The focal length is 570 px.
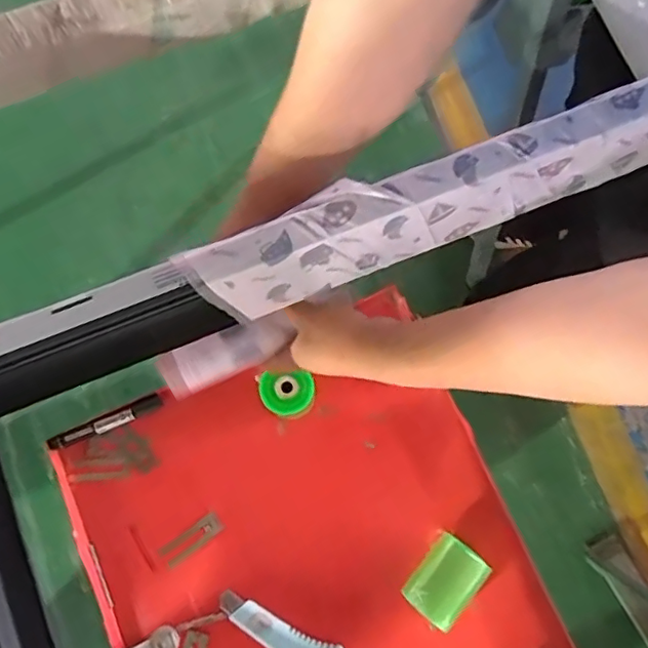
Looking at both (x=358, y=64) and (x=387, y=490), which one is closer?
(x=358, y=64)

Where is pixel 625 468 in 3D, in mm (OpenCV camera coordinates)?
(740, 353, 1398)

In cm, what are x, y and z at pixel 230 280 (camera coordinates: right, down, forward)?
(-6.8, -3.2, 41.5)

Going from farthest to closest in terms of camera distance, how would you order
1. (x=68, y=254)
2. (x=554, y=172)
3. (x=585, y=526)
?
1. (x=68, y=254)
2. (x=585, y=526)
3. (x=554, y=172)

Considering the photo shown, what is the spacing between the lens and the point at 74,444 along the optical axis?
0.707 m

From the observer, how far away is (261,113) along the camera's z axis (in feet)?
5.490

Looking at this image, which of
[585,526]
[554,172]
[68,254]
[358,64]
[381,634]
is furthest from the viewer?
[68,254]

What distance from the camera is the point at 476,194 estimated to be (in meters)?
0.443

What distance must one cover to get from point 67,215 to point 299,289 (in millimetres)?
1306

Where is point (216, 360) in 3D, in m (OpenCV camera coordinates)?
(-0.098, 0.033, 0.523)

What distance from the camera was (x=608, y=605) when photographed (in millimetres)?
1280

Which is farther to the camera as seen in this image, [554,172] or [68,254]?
[68,254]

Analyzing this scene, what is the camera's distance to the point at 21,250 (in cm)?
149.0

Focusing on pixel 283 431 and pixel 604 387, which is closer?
pixel 604 387

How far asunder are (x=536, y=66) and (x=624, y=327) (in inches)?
24.09

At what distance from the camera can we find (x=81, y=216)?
5.112ft

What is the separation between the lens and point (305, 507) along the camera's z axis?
2.290 ft

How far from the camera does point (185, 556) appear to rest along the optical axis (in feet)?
2.208

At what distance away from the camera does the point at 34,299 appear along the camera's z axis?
1.488 m

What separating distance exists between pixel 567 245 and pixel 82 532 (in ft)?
3.306

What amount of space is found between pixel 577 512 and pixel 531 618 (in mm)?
797

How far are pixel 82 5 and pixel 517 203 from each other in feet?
1.488

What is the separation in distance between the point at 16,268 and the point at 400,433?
47.72 inches
